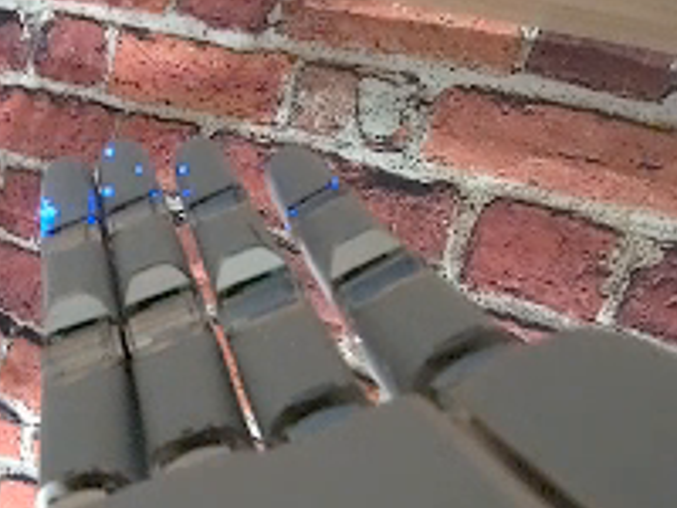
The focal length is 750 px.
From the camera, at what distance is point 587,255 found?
1.843 feet

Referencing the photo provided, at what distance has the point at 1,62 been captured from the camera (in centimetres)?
69.3

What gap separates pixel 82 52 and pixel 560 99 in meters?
0.39

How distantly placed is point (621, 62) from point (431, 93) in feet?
0.38

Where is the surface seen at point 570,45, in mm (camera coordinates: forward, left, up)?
(597, -144, 130)

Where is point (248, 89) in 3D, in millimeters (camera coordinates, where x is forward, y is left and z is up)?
(620, 75, 122)

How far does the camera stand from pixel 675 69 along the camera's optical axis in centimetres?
59.4

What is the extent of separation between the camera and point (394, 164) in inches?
23.12

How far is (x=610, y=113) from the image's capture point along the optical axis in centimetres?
58.2

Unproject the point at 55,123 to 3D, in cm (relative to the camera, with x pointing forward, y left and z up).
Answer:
(67.1, 26.2, 11.5)

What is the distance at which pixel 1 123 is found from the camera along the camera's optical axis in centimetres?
69.5

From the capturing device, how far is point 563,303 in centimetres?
55.8

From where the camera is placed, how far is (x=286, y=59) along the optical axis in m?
0.62

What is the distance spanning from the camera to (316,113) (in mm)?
603
